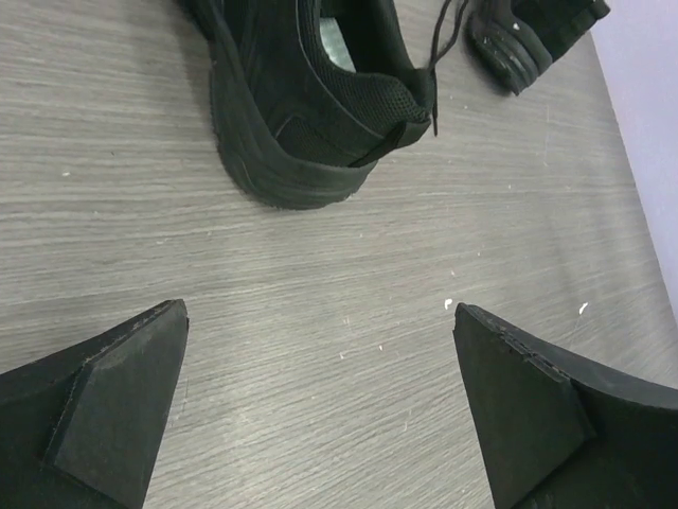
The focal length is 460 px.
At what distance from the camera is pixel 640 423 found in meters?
0.062

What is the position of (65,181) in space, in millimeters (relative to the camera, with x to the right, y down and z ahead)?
(-130, -34, 212)

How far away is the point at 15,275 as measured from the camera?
192 millimetres

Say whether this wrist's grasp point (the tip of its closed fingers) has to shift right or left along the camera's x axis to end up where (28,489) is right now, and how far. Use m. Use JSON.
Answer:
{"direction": "left", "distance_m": 0.041}

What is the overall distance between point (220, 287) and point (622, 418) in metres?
0.212

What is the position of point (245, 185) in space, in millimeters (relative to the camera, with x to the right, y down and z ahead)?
(-54, -40, 264)

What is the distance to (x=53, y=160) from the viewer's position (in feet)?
0.693

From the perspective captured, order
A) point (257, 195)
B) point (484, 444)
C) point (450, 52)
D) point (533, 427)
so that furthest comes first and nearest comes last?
point (450, 52)
point (257, 195)
point (484, 444)
point (533, 427)

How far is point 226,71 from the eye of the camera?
244mm

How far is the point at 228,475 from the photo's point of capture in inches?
9.00

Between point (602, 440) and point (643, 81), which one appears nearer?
point (602, 440)

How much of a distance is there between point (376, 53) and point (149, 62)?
127mm

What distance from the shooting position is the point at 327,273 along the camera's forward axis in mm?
298

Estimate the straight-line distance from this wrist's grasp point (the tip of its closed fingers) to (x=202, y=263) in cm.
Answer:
11.9

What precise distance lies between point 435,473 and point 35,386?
11.70 inches

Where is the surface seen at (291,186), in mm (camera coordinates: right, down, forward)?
(-26, -38, 252)

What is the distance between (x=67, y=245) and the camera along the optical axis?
0.207 meters

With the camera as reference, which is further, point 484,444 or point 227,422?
point 227,422

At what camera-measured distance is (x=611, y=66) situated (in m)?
0.742

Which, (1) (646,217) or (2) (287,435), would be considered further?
(1) (646,217)

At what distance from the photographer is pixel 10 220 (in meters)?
0.195

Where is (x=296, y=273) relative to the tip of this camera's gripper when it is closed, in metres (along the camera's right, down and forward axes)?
(-0.020, -0.007, 0.133)

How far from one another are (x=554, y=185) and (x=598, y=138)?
0.187 metres

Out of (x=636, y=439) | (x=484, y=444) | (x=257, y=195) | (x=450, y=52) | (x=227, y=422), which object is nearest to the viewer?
(x=636, y=439)

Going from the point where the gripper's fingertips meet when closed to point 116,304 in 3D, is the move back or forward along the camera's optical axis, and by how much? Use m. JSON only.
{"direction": "forward", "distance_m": 0.065}

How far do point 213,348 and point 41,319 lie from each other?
8.0 centimetres

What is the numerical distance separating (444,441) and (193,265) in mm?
217
